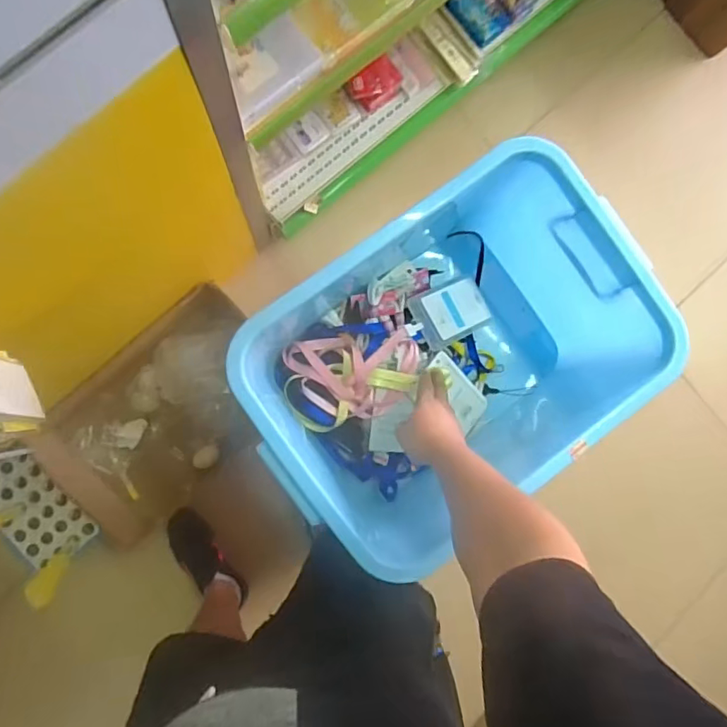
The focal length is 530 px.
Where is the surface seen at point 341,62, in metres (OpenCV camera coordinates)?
(-0.034, -0.469, 0.833)

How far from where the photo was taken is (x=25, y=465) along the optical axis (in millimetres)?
1087

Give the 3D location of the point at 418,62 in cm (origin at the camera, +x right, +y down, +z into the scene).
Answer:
(12.1, -65.8, 116.9)

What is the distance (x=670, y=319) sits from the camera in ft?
2.054

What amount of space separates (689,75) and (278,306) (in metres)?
1.477

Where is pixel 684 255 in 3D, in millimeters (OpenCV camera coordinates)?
(995, -334, 1660)

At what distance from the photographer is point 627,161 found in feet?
5.221

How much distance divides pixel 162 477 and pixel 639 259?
42.44 inches

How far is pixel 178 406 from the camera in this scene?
1.226 meters

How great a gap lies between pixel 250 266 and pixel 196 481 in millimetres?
519

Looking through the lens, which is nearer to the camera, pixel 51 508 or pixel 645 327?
pixel 645 327

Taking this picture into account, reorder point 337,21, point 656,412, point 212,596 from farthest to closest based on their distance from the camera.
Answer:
point 656,412 → point 212,596 → point 337,21

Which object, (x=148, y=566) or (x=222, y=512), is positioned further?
(x=148, y=566)

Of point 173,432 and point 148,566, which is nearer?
point 173,432

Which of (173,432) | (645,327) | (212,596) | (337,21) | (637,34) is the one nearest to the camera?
(645,327)

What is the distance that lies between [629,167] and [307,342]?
1.318 meters

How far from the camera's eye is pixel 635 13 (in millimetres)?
1374

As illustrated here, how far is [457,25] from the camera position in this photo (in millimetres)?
1170

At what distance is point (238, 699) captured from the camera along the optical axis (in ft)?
1.254

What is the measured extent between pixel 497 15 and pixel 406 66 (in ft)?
0.788

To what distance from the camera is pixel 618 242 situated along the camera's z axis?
0.626 metres

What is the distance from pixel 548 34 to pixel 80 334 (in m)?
1.330

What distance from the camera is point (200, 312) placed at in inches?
47.48
